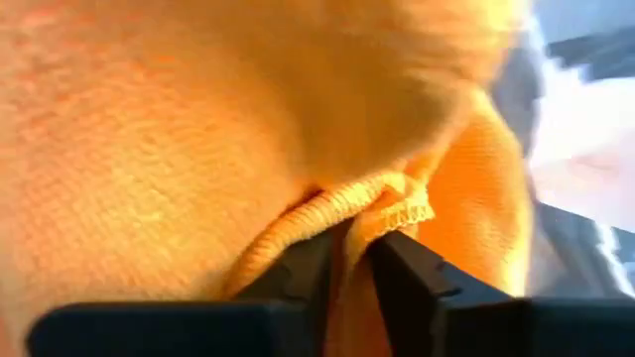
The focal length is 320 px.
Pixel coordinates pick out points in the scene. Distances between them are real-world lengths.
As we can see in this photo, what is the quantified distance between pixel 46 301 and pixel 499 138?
0.14 meters

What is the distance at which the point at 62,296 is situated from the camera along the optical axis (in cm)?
6.9

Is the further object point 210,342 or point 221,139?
point 221,139

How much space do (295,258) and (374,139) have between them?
4.0 centimetres

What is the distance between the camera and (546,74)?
184 mm

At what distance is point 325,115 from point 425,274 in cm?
4.8

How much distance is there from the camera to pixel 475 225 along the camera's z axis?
4.38 inches

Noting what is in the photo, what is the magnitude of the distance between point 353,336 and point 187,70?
8.1 cm

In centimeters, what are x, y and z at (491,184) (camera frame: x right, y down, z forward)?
(6.0, 0.2, 11.4)

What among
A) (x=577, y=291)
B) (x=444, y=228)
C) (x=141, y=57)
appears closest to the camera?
(x=141, y=57)

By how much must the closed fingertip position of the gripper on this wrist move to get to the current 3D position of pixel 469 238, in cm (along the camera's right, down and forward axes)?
(3.9, 0.2, 0.0)

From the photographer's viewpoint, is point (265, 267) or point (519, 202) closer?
point (265, 267)

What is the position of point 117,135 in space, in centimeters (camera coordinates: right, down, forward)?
(-4.7, -1.0, 7.3)

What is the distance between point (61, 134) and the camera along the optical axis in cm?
6.9

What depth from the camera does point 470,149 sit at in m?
0.11

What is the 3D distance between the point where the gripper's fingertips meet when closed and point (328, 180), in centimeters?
2.9

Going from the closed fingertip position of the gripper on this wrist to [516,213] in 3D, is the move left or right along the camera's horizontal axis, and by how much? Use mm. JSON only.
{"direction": "right", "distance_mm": 59}

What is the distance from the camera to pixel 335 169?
3.52 inches

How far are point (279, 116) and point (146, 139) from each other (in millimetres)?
32

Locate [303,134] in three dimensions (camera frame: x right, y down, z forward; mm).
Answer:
(-6, -12, 89)

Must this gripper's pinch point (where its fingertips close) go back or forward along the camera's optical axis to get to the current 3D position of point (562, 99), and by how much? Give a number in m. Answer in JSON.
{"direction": "forward", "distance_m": 0.078}

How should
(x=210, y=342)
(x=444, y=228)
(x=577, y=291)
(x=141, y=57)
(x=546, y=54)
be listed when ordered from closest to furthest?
(x=210, y=342) → (x=141, y=57) → (x=444, y=228) → (x=546, y=54) → (x=577, y=291)

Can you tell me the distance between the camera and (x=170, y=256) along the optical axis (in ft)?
0.24

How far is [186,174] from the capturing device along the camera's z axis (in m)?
0.08

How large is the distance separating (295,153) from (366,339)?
55mm

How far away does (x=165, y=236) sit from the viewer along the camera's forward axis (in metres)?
0.07

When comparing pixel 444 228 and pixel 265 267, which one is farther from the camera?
pixel 444 228
